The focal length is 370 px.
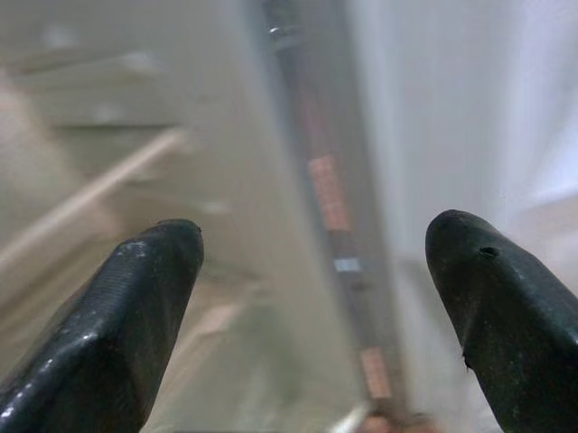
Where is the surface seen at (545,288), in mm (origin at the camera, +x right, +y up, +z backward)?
(42, -12, -61)

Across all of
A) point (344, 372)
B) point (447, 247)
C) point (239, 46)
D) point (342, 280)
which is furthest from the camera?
point (344, 372)

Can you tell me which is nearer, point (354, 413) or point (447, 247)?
point (447, 247)

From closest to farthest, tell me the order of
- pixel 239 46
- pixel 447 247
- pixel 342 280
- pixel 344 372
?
pixel 447 247 → pixel 239 46 → pixel 342 280 → pixel 344 372

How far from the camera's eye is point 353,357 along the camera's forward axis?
1.274 feet

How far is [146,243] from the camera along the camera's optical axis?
75 millimetres

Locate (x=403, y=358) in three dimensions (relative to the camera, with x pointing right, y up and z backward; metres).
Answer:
(0.106, -0.135, -0.348)

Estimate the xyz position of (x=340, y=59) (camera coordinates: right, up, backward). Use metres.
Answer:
(0.025, 0.079, -0.186)

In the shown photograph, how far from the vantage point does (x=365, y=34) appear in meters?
0.172

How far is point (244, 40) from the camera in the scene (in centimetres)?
20.3

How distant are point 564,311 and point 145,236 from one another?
7.7 cm

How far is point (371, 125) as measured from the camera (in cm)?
20.2

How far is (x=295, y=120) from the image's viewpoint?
0.223 metres

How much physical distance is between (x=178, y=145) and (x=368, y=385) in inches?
12.93

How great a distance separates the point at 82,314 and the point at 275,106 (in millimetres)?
186

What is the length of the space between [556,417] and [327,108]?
0.179 meters

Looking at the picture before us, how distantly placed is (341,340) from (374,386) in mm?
83

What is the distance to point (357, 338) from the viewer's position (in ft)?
1.185

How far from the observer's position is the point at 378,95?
0.189 meters

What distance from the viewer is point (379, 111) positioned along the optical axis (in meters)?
0.194

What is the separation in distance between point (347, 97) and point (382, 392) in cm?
34.9

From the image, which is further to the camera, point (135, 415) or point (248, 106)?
point (248, 106)
